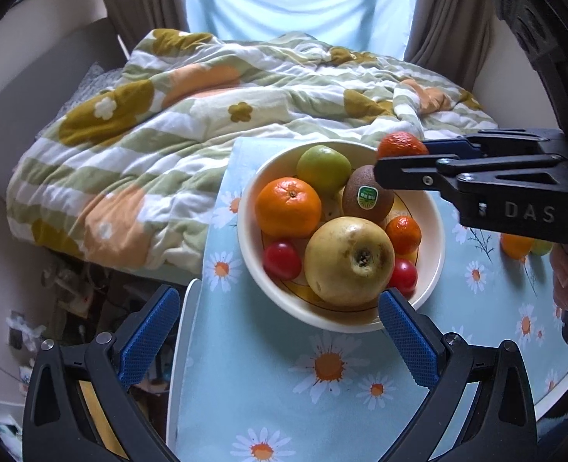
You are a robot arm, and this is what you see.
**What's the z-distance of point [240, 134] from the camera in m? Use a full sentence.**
Point [240, 134] appears at a camera distance of 0.578 m.

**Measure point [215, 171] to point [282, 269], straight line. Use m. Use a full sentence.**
The actual distance between point [215, 171] and point [282, 269] is close to 0.344 m.

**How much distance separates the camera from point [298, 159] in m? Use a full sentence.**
As far as I can tell, point [298, 159] is 0.246 m from the camera.

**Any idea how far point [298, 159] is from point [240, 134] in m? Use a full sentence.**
The distance separating point [298, 159] and point [240, 134] is roughly 0.397 m.

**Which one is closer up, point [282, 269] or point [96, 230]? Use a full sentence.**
Between point [96, 230] and point [282, 269], the nearer to the camera turns out to be point [282, 269].

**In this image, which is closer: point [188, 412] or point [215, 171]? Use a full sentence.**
Of point [188, 412] and point [215, 171], the lower depth value goes to point [188, 412].

